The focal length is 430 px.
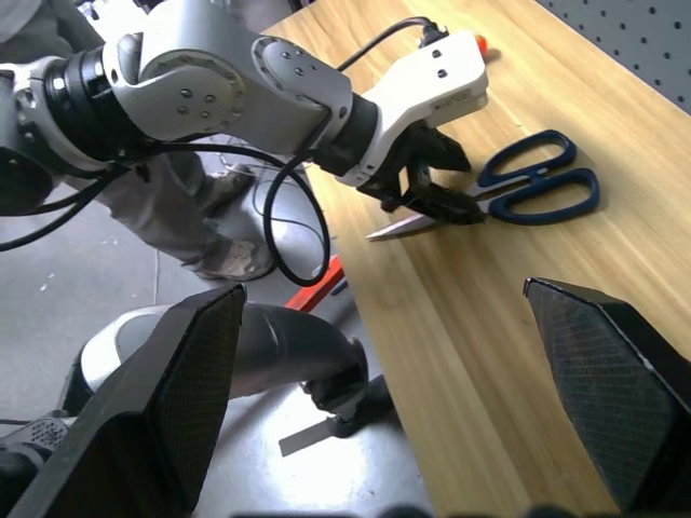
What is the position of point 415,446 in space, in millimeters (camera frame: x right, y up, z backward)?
(49, -123, -279)

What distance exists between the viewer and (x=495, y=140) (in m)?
0.37

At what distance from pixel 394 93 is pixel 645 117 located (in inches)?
8.22

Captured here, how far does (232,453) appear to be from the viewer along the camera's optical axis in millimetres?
1110

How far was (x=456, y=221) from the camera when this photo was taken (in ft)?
1.11

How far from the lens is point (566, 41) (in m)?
0.39

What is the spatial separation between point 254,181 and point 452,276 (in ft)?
4.22

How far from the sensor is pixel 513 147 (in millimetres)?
354

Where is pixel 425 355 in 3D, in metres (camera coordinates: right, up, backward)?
(0.061, -0.069, -0.304)

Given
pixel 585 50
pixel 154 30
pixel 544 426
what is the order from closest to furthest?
1. pixel 154 30
2. pixel 544 426
3. pixel 585 50

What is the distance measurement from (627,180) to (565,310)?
28.4 centimetres

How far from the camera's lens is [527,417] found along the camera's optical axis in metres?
0.26

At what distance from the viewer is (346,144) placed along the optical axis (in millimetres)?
281

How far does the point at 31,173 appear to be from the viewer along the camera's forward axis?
0.25 metres

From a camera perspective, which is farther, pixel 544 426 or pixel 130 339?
pixel 130 339

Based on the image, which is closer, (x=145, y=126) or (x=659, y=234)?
(x=145, y=126)

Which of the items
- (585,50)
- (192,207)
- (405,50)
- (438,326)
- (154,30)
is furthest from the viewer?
(192,207)

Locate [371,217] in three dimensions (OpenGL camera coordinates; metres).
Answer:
(0.028, 0.038, -0.381)

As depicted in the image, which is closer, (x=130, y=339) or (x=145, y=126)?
(x=145, y=126)

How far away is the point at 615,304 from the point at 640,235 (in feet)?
0.86

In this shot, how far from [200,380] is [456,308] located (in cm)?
26.1

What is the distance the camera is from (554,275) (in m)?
0.30

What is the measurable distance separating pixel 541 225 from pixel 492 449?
0.16m
